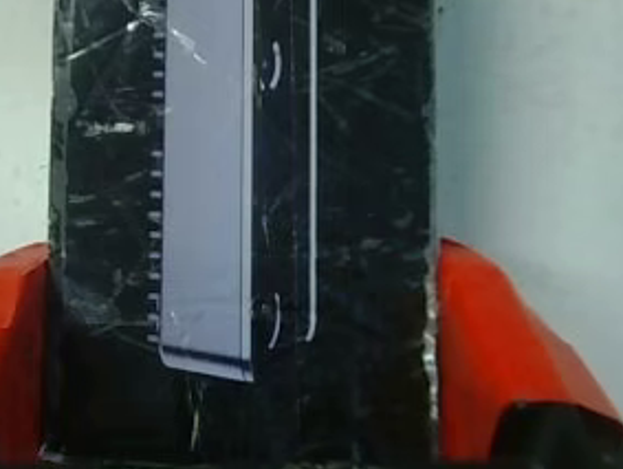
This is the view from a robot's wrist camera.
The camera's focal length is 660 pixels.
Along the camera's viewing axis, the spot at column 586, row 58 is 163 mm out.
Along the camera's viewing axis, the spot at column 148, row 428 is 97 mm out.
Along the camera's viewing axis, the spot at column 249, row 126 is 105 mm out.
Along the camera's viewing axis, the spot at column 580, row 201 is 154 mm out.
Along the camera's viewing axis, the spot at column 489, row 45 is 164 mm out.
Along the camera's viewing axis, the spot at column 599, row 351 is 146 mm out.
